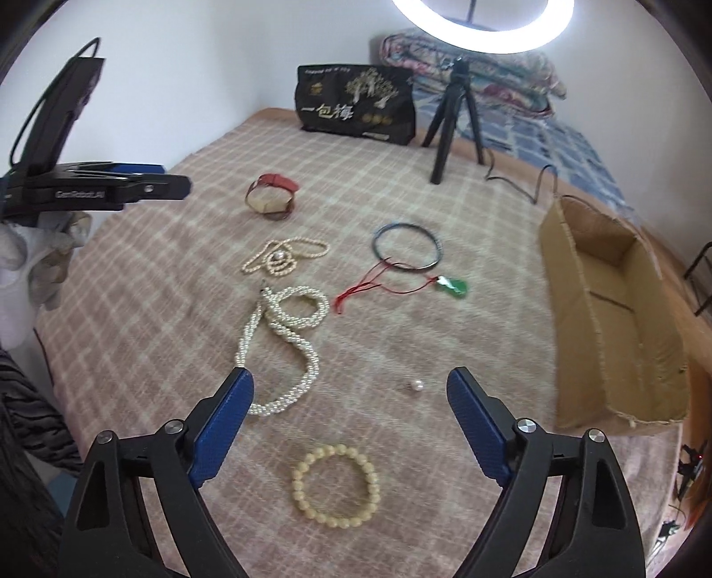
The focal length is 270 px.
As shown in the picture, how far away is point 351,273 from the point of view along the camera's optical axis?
0.829 feet

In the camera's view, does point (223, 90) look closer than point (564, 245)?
No

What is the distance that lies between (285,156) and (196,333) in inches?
12.91

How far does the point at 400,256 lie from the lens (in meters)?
0.264

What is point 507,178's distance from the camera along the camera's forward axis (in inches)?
14.70

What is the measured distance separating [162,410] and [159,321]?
0.308 feet

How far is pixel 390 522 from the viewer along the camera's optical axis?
131mm

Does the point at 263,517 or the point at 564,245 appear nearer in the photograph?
the point at 263,517

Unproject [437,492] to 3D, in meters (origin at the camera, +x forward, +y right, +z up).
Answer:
(0.141, 0.058, -0.131)

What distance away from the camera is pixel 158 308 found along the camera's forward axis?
0.771 feet

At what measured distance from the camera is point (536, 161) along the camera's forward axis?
474 mm

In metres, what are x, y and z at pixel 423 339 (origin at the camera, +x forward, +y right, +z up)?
(0.210, 0.058, -0.035)

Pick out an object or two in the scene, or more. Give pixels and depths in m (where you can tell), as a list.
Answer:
- thin pearl necklace (282,256)
- open brown cardboard box (622,320)
- dark thin bangle (406,247)
- cream beaded bracelet (336,485)
- green pendant (453,287): 0.239 m
- single loose pearl (415,386): 0.186 m

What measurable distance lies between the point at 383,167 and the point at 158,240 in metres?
0.339

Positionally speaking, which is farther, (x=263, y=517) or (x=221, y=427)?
(x=263, y=517)

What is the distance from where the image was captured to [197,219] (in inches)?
12.34

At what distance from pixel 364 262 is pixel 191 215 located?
252 millimetres

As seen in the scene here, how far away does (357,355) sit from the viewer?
0.205m
